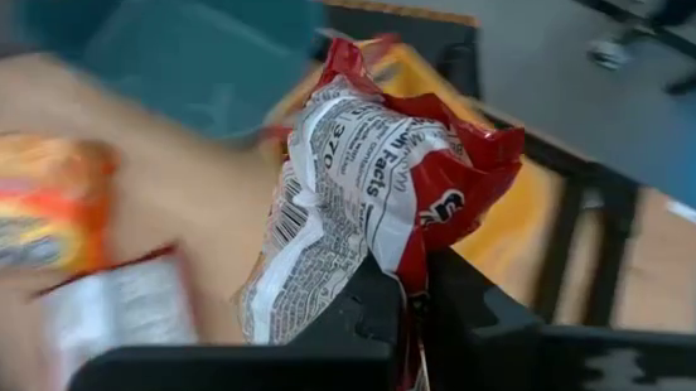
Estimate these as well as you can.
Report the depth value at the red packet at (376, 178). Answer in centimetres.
9.2 centimetres, roughly.
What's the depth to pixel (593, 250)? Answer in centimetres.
Close to 41.0 centimetres.
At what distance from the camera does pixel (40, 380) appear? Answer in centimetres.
Maybe 31.8 centimetres.
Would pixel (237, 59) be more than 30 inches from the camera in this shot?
No.
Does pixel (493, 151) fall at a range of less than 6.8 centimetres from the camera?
No.
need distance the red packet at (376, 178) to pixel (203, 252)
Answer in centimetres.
29.8 centimetres
